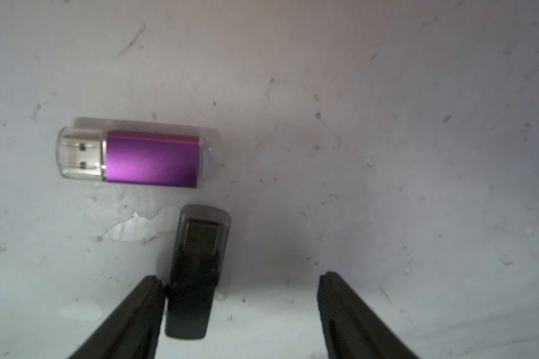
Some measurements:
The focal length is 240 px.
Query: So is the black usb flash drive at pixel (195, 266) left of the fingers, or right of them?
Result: Left.
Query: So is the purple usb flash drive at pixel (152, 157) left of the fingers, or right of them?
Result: Left.
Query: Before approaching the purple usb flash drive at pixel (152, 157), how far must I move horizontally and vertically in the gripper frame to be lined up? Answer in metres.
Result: Left by 0.030 m / up by 0.050 m.
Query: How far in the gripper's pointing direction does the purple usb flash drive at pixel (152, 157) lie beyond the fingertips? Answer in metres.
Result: About 0.009 m.
